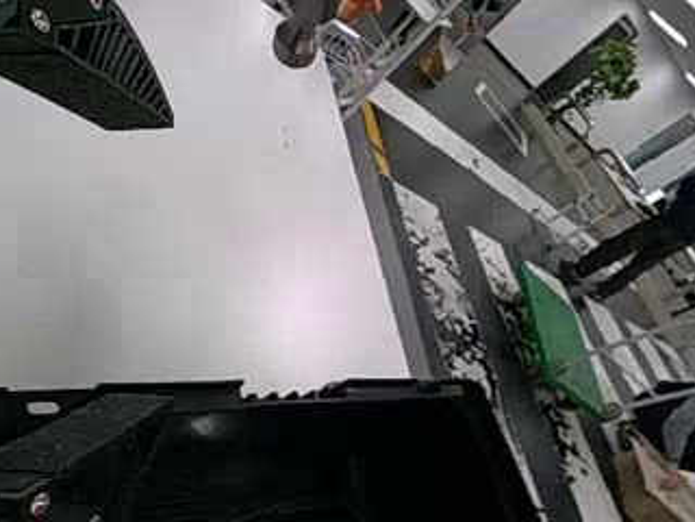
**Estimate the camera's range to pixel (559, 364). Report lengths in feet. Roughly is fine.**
8 ft

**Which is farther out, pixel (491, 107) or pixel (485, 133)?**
pixel (491, 107)

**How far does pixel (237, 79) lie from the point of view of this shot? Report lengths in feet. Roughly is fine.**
2 ft

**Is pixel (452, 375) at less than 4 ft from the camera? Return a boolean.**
false

